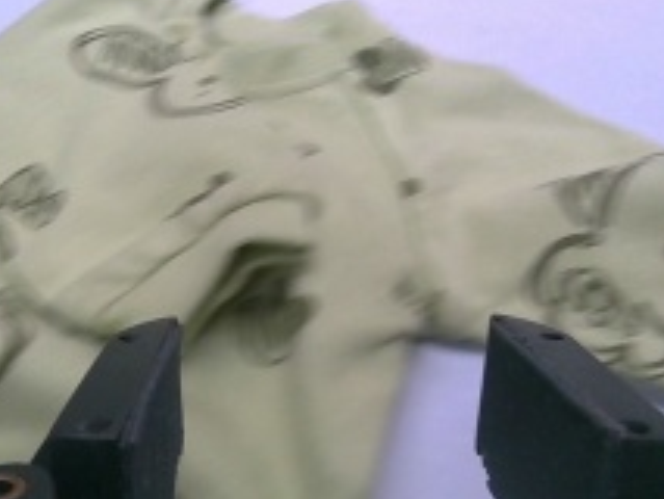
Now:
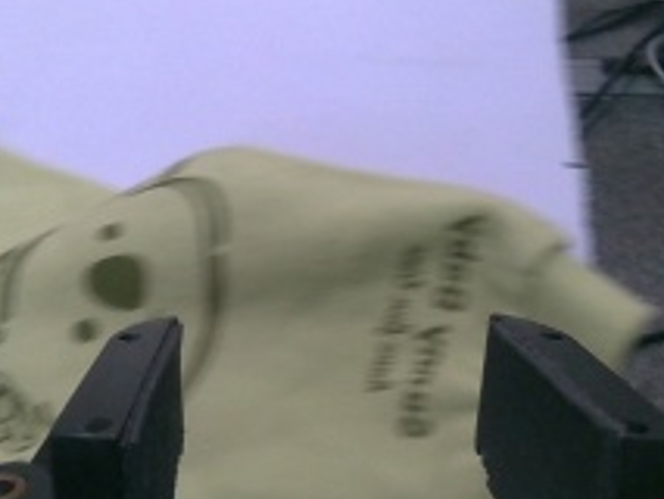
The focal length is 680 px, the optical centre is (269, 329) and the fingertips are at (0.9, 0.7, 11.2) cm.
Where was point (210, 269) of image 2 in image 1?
out of view
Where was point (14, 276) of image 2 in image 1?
[615, 191]
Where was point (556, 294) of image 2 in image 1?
out of view
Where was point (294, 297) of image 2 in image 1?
out of view
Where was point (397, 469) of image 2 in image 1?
out of view
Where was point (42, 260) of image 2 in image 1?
[645, 182]
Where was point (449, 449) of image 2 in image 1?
out of view
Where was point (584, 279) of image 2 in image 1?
out of view
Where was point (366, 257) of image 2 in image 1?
out of view
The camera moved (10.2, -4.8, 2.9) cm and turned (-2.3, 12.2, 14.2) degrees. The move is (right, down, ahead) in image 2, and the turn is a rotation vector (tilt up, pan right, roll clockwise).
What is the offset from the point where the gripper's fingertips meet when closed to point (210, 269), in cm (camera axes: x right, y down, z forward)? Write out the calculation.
Same point in image 1: out of view, so can't triangulate
Depth ≈ 15.7 cm
Right of the camera = (x - centre x) · depth / focal length = (210 - 269) · 15.7 / 680 = -1.4 cm
Down from the camera = (y - centre y) · depth / focal length = (269 - 329) · 15.7 / 680 = -1.4 cm
Offset = (right, down, depth) - fingertips = (-1.4, -1.4, 15.7) - (0.9, 0.7, 11.2) = (-2.3, -2.1, 4.5) cm
If I closed now, would that point be between the fingertips? no
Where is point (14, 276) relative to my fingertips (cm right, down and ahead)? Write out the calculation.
Same point in image 1: (615, 191)
Lens distortion: small
Corrected for the turn = (615, 191) rotated by (2.3, -12.2, -14.2) degrees = (409, 115)
Parallax in x = 409 - 14 = 395 px
Pixels from centre = 409 - 269 = 140 px
Depth = (focal length · move right - pixels from centre · move ahead) / parallax = (680 · 10.2 - 140 · 2.9) / 395 = (6936 - 406) / 395 = 6530 / 395 = 16.5 cm
Right of the camera = (x - centre x) · depth / focal length = (14 - 269) · 16.5 / 680 = -6.2 cm
Down from the camera = (y - centre y) · depth / focal length = (276 - 329) · 16.5 / 680 = -1.3 cm
Offset = (right, down, depth) - fingertips = (-6.2, -1.3, 16.5) - (0.9, 0.7, 11.2) = (-7.1, -2.0, 5.3) cm
If I closed now, would that point be between the fingertips? no
